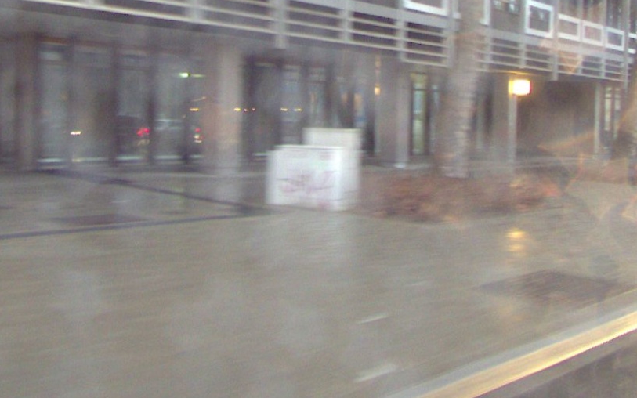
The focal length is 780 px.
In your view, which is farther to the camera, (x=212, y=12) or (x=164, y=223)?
(x=212, y=12)

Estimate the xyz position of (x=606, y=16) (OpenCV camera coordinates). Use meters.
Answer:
(11.31, -7.00, 32.22)

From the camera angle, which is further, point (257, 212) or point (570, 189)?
point (570, 189)

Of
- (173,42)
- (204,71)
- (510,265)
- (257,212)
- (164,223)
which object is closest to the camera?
(510,265)

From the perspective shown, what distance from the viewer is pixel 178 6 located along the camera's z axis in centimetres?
1570

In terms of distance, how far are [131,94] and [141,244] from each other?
79.7ft

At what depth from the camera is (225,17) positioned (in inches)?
615

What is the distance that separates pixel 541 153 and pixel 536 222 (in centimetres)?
2398

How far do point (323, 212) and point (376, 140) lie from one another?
50.3 feet

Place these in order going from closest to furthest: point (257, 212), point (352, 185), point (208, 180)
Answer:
1. point (257, 212)
2. point (352, 185)
3. point (208, 180)

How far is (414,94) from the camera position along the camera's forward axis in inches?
1150

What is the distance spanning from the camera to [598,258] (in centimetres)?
907

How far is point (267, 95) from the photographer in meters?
26.7

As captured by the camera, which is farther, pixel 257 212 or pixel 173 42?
pixel 173 42

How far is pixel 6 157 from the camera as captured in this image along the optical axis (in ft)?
57.5

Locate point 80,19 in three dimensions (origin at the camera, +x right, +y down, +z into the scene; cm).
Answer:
(-471, -340, 1477)

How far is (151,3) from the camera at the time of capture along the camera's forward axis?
49.8ft

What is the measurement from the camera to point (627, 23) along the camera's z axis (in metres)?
34.2

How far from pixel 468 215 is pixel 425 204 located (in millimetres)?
714

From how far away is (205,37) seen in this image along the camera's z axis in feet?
58.5

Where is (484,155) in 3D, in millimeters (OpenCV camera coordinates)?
(6216, -1622, 30621)

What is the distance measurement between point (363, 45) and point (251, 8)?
5.52 metres

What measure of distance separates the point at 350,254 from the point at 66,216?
13.8ft
